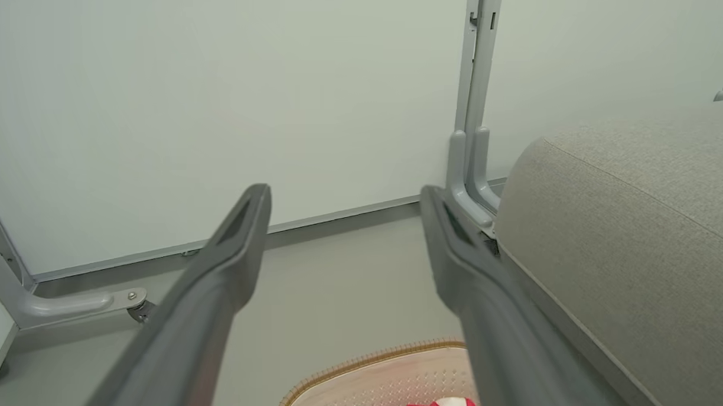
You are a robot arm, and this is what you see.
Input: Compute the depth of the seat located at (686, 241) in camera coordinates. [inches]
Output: The depth is 16.9 inches.
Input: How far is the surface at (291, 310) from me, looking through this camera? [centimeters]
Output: Depth: 74.6 centimeters.
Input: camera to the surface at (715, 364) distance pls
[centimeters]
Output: 39.9 centimeters or so.
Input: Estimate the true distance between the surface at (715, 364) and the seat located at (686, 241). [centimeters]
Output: approx 12.6 centimeters
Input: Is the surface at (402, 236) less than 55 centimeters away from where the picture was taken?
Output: No
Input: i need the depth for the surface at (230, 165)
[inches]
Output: The camera is 29.0 inches from the surface at (230, 165).
